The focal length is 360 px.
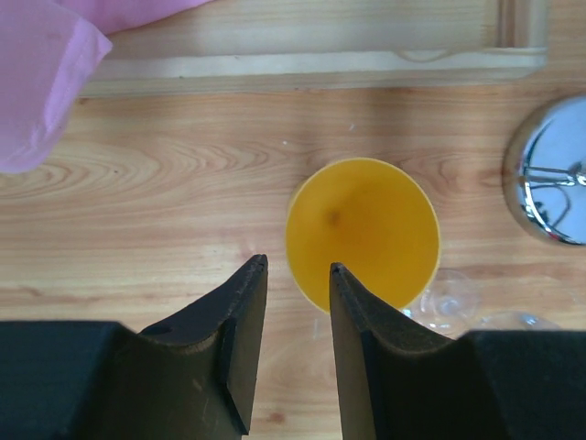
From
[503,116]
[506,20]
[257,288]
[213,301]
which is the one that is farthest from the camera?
[503,116]

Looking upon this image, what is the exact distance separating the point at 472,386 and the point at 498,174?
0.367m

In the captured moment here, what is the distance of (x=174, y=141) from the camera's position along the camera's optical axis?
33.3 centimetres

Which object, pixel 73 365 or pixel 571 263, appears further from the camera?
pixel 571 263

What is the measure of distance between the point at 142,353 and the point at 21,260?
39.2cm

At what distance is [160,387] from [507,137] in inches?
15.12

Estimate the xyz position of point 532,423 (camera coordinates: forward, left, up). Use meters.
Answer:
(0.030, -0.020, -0.017)

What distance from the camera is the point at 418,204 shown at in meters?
0.188

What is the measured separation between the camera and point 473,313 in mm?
363

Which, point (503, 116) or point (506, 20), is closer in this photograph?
point (506, 20)

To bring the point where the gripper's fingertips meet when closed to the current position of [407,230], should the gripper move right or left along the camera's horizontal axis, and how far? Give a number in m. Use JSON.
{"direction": "right", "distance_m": 0.064}

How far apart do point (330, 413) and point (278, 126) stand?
0.976ft

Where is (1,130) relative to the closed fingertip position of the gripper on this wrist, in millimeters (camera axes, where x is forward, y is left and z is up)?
(20, 142, 63)

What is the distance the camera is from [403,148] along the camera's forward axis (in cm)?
34.1

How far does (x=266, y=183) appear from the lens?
0.340 m

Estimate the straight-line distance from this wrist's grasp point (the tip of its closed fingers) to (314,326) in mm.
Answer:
228

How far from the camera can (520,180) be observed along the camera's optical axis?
0.335 metres

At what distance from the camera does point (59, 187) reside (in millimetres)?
334

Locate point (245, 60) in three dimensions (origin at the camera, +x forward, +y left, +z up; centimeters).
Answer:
(27.6, 4.1, 12.6)

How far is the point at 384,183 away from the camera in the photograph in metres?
0.205

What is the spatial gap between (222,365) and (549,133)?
0.373 meters

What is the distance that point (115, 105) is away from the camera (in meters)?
0.327

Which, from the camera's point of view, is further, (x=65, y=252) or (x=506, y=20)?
(x=65, y=252)

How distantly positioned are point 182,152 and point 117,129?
2.49 inches

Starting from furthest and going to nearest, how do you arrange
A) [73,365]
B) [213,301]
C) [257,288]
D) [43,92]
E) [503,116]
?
[503,116], [43,92], [257,288], [213,301], [73,365]

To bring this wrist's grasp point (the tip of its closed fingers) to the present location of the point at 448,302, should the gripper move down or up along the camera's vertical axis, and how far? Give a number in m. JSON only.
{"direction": "down", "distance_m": 0.062}

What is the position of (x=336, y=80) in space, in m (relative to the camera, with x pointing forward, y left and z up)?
(0.303, -0.032, 0.122)
